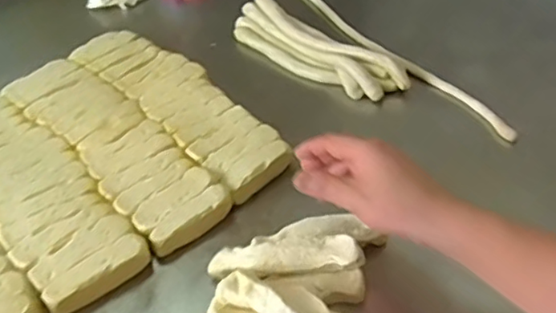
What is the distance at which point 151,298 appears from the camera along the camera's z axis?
2.065ft

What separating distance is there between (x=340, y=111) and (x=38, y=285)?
0.44m

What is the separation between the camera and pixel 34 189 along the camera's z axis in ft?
2.24

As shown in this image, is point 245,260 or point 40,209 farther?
point 40,209

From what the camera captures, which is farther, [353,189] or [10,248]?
[10,248]

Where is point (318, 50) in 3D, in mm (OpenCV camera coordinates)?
(63, -156, 867)

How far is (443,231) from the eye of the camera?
1.522ft

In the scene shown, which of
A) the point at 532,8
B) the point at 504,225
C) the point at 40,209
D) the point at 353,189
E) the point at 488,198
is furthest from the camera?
the point at 532,8

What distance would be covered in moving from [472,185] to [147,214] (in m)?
0.41

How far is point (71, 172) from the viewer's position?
2.293 ft

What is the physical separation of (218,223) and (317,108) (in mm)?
261

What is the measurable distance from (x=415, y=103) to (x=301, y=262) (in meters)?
0.32

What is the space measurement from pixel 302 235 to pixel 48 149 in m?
0.34

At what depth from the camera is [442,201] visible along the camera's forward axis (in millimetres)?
464

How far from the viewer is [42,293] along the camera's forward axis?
0.60 meters

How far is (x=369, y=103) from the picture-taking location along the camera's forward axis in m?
0.81

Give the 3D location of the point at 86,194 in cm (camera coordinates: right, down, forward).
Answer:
(-20.6, 4.2, 67.0)

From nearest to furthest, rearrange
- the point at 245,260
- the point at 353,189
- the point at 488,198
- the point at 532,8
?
1. the point at 353,189
2. the point at 245,260
3. the point at 488,198
4. the point at 532,8

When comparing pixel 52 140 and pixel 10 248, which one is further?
pixel 52 140

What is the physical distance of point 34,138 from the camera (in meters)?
0.76

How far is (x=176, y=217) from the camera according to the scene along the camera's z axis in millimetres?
651

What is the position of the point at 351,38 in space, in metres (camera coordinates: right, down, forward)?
(0.119, -0.186, 0.923)

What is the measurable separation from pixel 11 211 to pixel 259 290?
0.965ft
